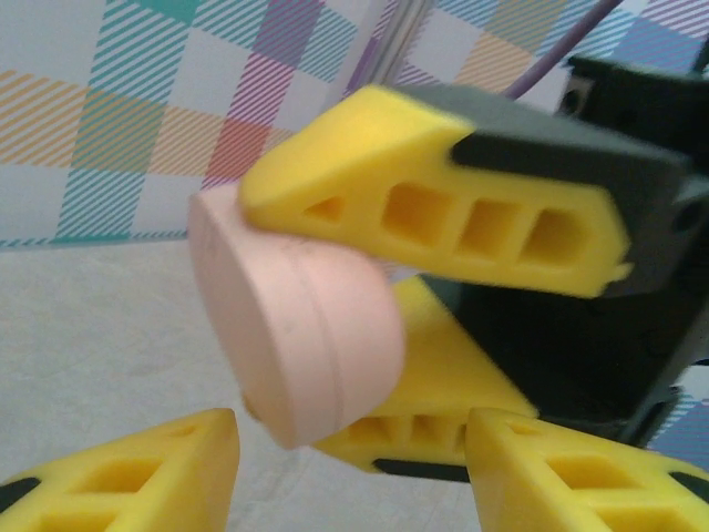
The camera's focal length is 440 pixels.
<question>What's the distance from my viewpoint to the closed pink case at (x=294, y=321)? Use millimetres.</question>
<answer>Estimated at 65 millimetres.</answer>
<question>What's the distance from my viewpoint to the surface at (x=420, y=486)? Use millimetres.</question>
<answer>Estimated at 431 millimetres.</answer>
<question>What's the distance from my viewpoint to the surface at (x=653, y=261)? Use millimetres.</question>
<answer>Estimated at 76 millimetres.</answer>
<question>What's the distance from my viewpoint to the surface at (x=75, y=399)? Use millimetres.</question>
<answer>Estimated at 332 millimetres.</answer>
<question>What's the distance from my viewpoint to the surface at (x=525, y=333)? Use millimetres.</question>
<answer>Estimated at 123 millimetres.</answer>
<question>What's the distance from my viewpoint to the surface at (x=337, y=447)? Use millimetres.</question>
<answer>Estimated at 98 millimetres.</answer>
